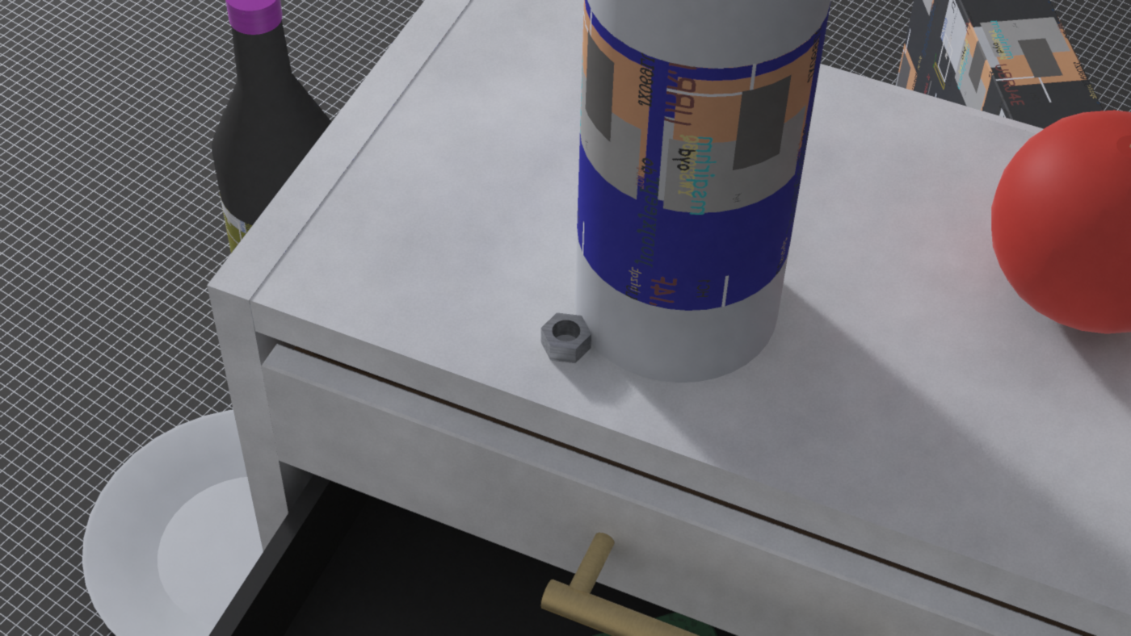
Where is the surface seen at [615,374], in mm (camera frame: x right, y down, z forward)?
(18, 20, 635)

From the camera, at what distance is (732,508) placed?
0.636 meters

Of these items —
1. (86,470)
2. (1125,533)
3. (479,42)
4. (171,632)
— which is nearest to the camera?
(1125,533)

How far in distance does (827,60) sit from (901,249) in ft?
2.468

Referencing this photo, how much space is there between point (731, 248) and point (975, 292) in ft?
0.426

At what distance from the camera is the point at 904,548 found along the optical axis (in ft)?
1.963

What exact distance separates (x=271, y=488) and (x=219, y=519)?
0.370 m

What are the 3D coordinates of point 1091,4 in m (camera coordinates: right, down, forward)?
(0.435, -0.260, 1.454)

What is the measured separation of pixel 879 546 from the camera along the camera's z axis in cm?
60.3

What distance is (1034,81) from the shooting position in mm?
928

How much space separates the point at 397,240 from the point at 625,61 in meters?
0.174

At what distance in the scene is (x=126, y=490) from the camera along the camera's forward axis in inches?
43.45

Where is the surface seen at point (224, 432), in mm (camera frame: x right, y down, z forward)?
(-220, 74, 1135)

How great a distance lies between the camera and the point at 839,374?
63.7cm

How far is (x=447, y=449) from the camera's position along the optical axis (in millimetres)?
650

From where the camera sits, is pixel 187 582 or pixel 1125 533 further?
pixel 187 582

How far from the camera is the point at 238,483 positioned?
1.125m

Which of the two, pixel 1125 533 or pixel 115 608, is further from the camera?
pixel 115 608

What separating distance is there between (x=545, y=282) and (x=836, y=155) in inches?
5.37

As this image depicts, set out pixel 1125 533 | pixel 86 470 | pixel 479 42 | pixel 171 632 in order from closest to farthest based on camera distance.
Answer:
pixel 1125 533 < pixel 479 42 < pixel 171 632 < pixel 86 470

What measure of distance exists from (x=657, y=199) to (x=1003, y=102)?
16.28 inches

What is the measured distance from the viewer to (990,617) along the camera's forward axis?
59.5cm
